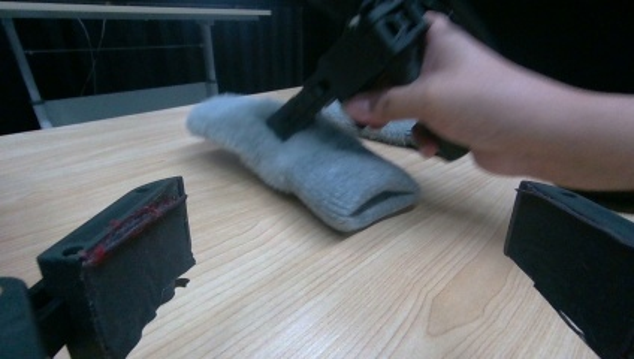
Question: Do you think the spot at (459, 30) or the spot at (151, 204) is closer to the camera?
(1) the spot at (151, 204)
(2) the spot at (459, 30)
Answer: 1

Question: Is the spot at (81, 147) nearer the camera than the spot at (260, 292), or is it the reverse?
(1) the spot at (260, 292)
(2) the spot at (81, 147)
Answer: 1

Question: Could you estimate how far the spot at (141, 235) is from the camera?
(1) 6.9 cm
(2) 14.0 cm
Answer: 1

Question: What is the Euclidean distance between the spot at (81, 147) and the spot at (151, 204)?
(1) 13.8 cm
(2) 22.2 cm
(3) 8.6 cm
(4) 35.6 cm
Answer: 4

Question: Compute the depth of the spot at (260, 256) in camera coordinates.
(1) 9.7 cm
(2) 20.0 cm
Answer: 2

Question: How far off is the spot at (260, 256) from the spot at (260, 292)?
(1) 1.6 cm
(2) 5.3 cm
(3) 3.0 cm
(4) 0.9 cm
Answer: 3

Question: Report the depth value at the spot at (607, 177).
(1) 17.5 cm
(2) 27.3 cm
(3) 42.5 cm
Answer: 1

